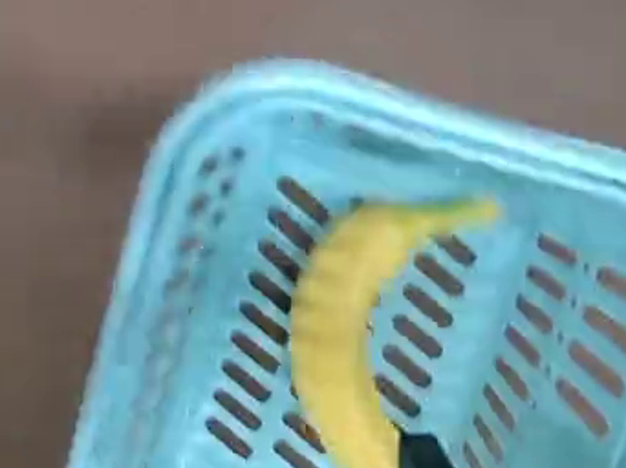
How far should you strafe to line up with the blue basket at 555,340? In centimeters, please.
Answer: Looks like 14 cm right.
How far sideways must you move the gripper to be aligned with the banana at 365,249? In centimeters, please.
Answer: About 7 cm right, I think.
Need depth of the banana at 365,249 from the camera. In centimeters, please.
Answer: 35 cm from the camera.
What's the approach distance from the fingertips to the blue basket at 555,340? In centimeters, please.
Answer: 14 cm ahead.
